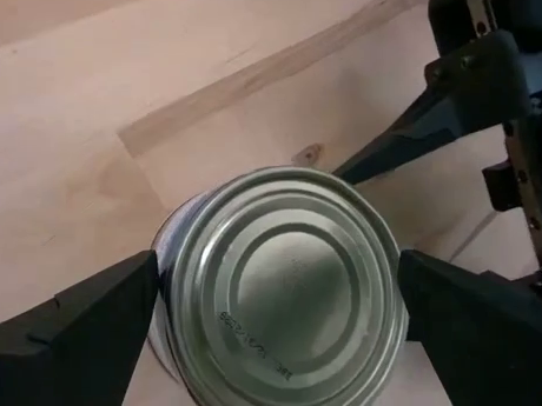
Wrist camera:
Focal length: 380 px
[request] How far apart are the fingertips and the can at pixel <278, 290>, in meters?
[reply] 0.010
